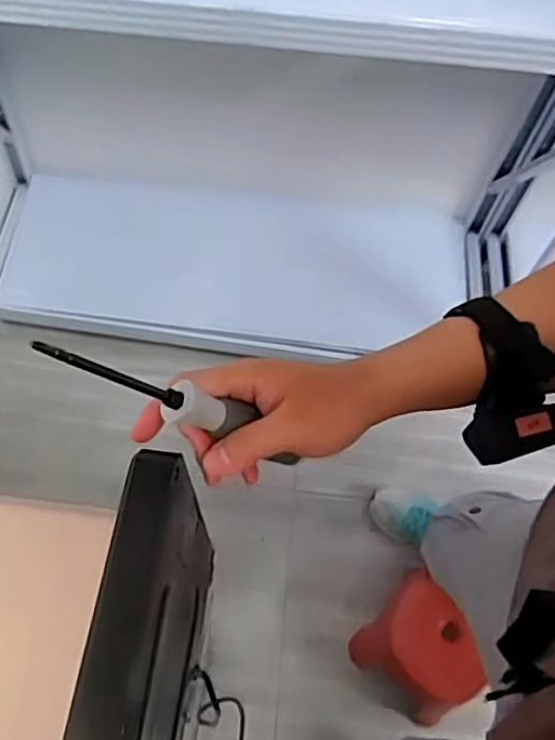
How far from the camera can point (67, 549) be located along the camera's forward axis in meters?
0.425

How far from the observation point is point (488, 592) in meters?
0.866

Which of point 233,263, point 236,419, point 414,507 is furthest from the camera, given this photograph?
point 233,263

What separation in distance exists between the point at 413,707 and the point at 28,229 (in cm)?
145.0

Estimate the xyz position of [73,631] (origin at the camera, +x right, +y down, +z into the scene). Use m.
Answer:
(-0.130, 0.163, 0.418)

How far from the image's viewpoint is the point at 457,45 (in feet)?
2.888

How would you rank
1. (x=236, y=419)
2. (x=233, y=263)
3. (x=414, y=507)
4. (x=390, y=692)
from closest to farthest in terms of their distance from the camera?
(x=236, y=419) → (x=390, y=692) → (x=414, y=507) → (x=233, y=263)

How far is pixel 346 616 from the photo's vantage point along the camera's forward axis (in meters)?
1.461

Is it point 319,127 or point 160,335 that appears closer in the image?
point 160,335

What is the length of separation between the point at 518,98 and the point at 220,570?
3.884 ft

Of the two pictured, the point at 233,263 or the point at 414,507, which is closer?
the point at 414,507

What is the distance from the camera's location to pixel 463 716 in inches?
52.38

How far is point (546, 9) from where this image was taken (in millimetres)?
874

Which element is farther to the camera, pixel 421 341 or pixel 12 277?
pixel 12 277

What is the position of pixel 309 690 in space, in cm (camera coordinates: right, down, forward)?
(5.9, 63.2, 135.4)

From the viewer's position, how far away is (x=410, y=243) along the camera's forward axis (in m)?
1.762

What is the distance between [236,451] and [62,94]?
1.563 meters

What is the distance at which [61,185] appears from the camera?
5.894 ft

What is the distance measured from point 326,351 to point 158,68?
82.5cm

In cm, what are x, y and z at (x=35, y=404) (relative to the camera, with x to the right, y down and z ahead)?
(-57.7, 7.8, 155.6)

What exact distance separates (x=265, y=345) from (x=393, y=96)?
2.495 ft

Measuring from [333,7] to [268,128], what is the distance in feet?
2.030

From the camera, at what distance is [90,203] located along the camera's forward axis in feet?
5.959
